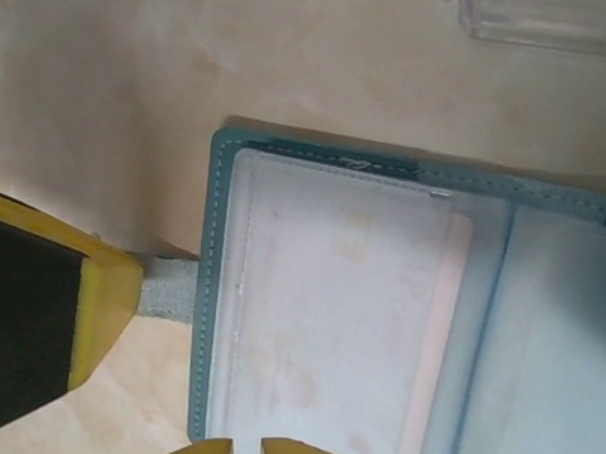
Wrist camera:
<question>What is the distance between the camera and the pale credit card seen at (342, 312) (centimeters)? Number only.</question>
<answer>15.1</answer>
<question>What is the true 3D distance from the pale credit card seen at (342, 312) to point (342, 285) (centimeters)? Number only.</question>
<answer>0.7</answer>
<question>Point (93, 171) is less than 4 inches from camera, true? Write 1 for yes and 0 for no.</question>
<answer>0</answer>
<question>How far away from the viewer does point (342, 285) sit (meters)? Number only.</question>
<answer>0.150</answer>
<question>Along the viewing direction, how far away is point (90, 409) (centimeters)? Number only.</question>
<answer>21.7</answer>
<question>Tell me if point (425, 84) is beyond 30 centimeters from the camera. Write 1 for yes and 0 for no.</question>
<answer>0</answer>
